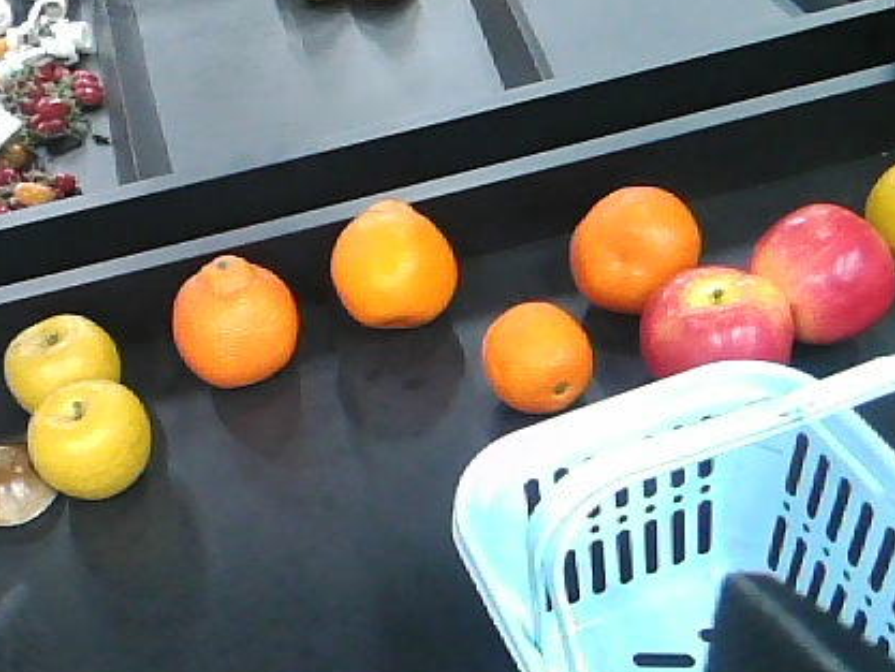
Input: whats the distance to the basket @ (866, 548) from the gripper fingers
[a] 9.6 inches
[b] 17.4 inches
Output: b
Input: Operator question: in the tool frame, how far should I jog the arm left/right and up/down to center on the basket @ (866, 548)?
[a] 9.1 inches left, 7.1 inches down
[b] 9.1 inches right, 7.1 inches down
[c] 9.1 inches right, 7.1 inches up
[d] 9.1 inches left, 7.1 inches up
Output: b
